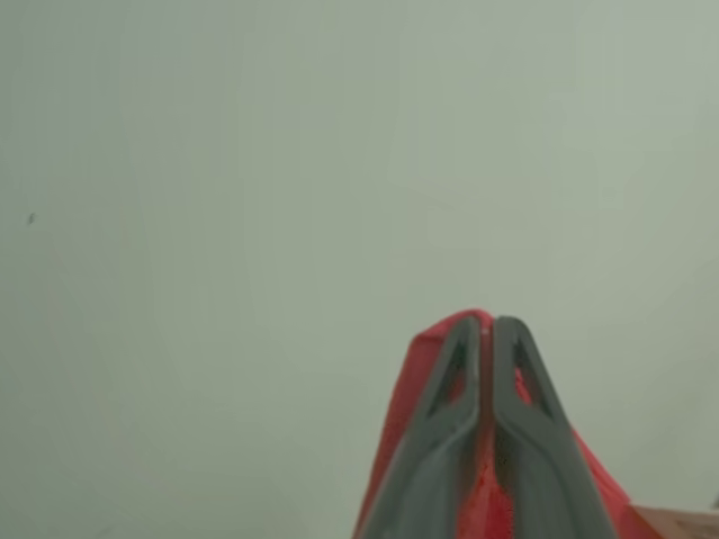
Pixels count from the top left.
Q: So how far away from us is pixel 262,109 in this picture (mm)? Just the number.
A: 359
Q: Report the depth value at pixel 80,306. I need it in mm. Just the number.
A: 374
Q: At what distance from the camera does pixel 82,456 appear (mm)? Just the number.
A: 419
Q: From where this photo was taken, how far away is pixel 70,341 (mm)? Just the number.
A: 383
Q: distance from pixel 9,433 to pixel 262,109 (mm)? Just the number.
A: 270
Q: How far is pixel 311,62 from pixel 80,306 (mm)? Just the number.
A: 206
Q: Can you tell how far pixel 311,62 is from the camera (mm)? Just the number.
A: 356
